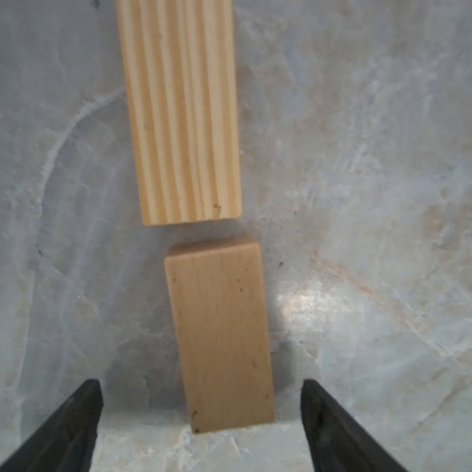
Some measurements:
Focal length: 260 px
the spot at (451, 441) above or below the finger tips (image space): below
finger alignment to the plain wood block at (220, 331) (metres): right by 0.01; up by 0.03
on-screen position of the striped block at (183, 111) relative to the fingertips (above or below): above
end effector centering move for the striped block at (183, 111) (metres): left by 0.01; up by 0.08
